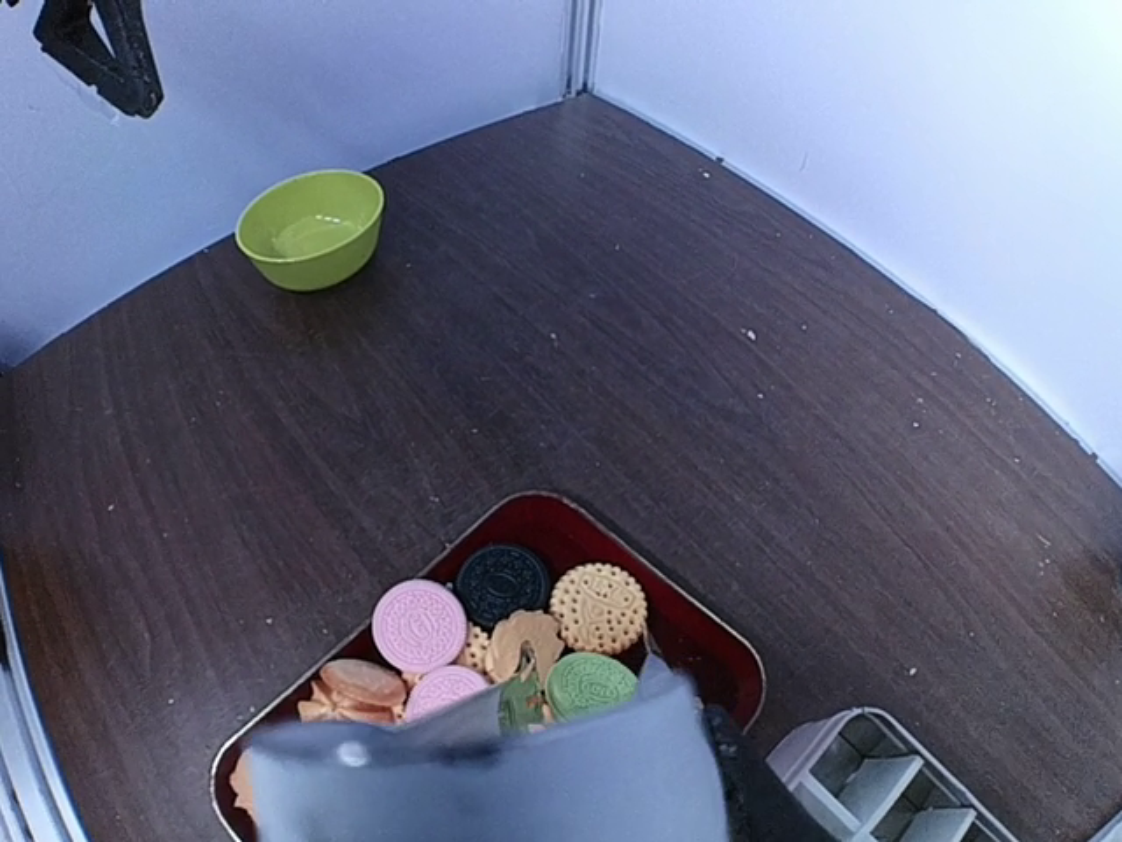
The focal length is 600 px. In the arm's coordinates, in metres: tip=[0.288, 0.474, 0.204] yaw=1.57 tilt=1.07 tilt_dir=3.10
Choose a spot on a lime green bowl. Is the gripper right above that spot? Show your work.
Lime green bowl: pixel (309, 232)
Going straight down, the gripper lands at: (555, 779)
Error right in the image ≈ -0.199 m
Error up in the image ≈ 0.365 m
Image right, in the arm's axes = (cos(yaw), sin(yaw)) = (cos(1.57), sin(1.57)) = (0.001, 1.000)
Image up, in the arm's axes = (-sin(yaw), cos(yaw)) = (-1.000, 0.001)
Move = error right × image right + error up × image up = -0.199 × (0.001, 1.000) + 0.365 × (-1.000, 0.001) = (-0.365, -0.199) m
Goal = tip + move = (0.288, 0.474) + (-0.365, -0.199) = (-0.077, 0.275) m
Length of the move = √((-0.365)² + (-0.199)²) = 0.416 m
Lined up (within 0.02 m)? 0.416 ≥ 0.02, so no
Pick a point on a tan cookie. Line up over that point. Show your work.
Tan cookie: pixel (598, 604)
Going straight down, the gripper lands at: (555, 779)
Error right in the image ≈ 0.021 m
Error up in the image ≈ 0.084 m
Image right, in the arm's axes = (cos(yaw), sin(yaw)) = (cos(1.57), sin(1.57)) = (0.001, 1.000)
Image up, in the arm's axes = (-sin(yaw), cos(yaw)) = (-1.000, 0.001)
Move = error right × image right + error up × image up = 0.021 × (0.001, 1.000) + 0.084 × (-1.000, 0.001) = (-0.084, 0.021) m
Goal = tip + move = (0.288, 0.474) + (-0.084, 0.021) = (0.204, 0.495) m
Length of the move = √((-0.084)² + 0.021²) = 0.087 m
Lined up to begin with (within 0.02 m)? 0.087 ≥ 0.02, so no
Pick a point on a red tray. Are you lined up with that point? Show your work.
Red tray: pixel (539, 521)
Going straight down, the gripper lands at: (555, 779)
Error right in the image ≈ -0.008 m
Error up in the image ≈ 0.132 m
Image right, in the arm's axes = (cos(yaw), sin(yaw)) = (cos(1.57), sin(1.57)) = (0.001, 1.000)
Image up, in the arm's axes = (-sin(yaw), cos(yaw)) = (-1.000, 0.001)
Move = error right × image right + error up × image up = -0.008 × (0.001, 1.000) + 0.132 × (-1.000, 0.001) = (-0.132, -0.008) m
Goal = tip + move = (0.288, 0.474) + (-0.132, -0.008) = (0.156, 0.466) m
Length of the move = √((-0.132)² + (-0.008)²) = 0.132 m
Lined up (within 0.02 m)? 0.132 ≥ 0.02, so no
